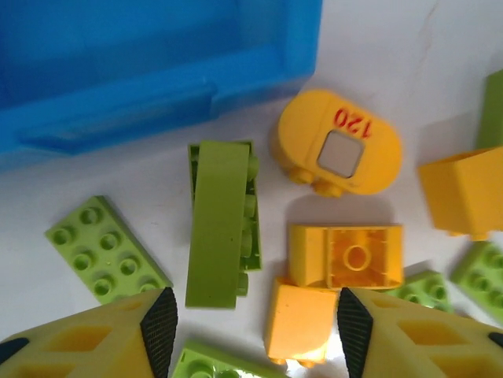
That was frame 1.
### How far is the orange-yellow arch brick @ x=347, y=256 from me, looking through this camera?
Relative to the camera, the orange-yellow arch brick @ x=347, y=256 sits at a depth of 15.7 centimeters.

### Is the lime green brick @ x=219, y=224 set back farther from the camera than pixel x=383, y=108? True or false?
false

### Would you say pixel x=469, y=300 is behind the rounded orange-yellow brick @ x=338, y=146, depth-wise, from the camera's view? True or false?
true

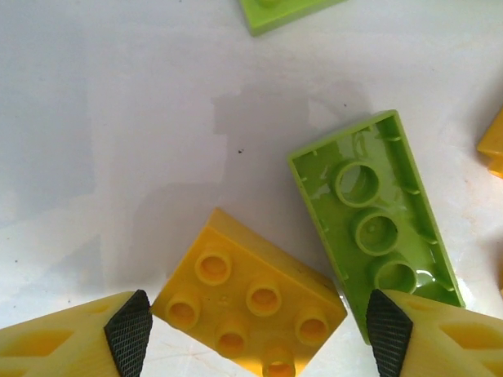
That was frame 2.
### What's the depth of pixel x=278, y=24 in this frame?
The distance between the lens and pixel x=278, y=24 is 8.9 centimeters.

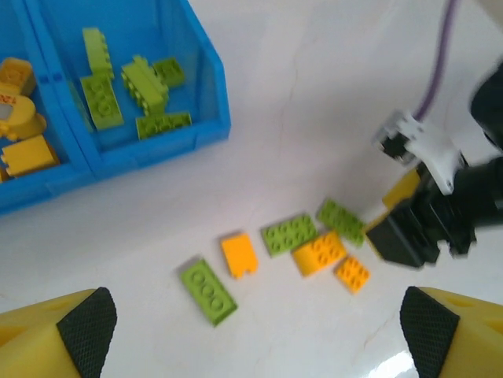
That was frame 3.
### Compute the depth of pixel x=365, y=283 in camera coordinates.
Judging by eye, pixel x=365, y=283 is 36.3 centimeters from the camera.

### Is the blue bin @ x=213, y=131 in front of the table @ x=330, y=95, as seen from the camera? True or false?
true

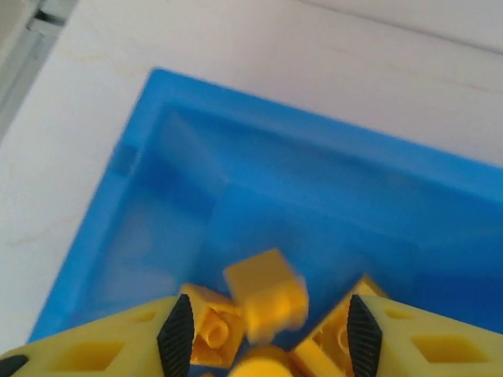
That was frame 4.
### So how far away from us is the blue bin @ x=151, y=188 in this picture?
From the lens, the blue bin @ x=151, y=188 is about 14.3 centimeters away.

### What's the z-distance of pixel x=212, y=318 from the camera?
Pixel x=212, y=318 is at a depth of 19.7 centimeters.

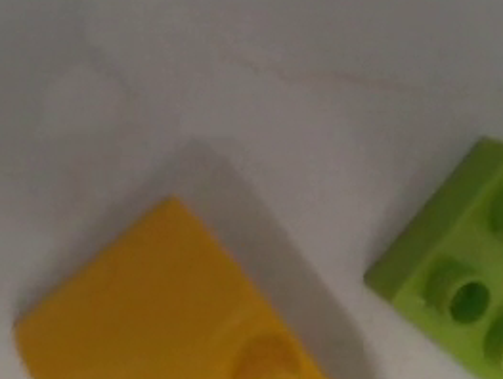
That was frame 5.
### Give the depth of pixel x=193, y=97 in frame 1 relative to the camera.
The camera sees pixel x=193, y=97 in frame 1 at a depth of 12.4 centimeters.

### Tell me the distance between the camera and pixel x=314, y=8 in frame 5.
The z-distance from the camera to pixel x=314, y=8 in frame 5 is 11.2 centimeters.

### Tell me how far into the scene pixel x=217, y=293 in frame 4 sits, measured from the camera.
The z-distance from the camera to pixel x=217, y=293 in frame 4 is 21.7 centimeters.

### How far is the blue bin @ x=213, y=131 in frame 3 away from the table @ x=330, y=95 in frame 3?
The distance of the blue bin @ x=213, y=131 in frame 3 from the table @ x=330, y=95 in frame 3 is about 21.9 centimeters.

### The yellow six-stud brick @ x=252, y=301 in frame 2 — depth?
The z-distance from the camera to the yellow six-stud brick @ x=252, y=301 in frame 2 is 8.7 centimeters.

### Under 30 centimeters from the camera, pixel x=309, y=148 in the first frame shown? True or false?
true

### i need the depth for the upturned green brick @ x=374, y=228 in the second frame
Seen from the camera, the upturned green brick @ x=374, y=228 in the second frame lies at a depth of 9.3 centimeters.

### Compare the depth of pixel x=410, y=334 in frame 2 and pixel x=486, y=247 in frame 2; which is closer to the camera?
Between pixel x=410, y=334 in frame 2 and pixel x=486, y=247 in frame 2, the lens is nearest to pixel x=410, y=334 in frame 2.

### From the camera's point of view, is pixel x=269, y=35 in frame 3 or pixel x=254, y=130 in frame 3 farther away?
Looking at pixel x=254, y=130 in frame 3 and pixel x=269, y=35 in frame 3, the one further back is pixel x=269, y=35 in frame 3.

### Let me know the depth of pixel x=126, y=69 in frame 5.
Pixel x=126, y=69 in frame 5 lies at roughly 10.5 centimeters from the camera.

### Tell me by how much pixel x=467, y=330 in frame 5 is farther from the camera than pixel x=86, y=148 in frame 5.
The difference in camera distance, pixel x=467, y=330 in frame 5 minus pixel x=86, y=148 in frame 5, is 2.1 centimeters.

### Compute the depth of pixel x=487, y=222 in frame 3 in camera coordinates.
The camera sees pixel x=487, y=222 in frame 3 at a depth of 24.8 centimeters.

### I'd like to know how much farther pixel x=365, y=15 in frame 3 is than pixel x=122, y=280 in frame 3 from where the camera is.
Measured from the camera, pixel x=365, y=15 in frame 3 sits behind pixel x=122, y=280 in frame 3 by 24.3 centimeters.

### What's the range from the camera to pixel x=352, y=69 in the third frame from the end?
Pixel x=352, y=69 in the third frame from the end has a depth from the camera of 49.7 centimeters.

